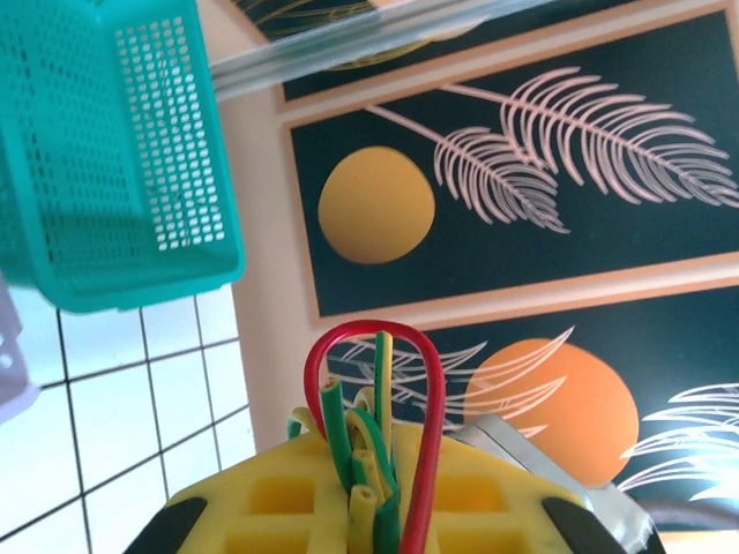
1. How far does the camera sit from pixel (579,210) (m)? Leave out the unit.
0.622
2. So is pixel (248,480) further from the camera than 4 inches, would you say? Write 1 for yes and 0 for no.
0
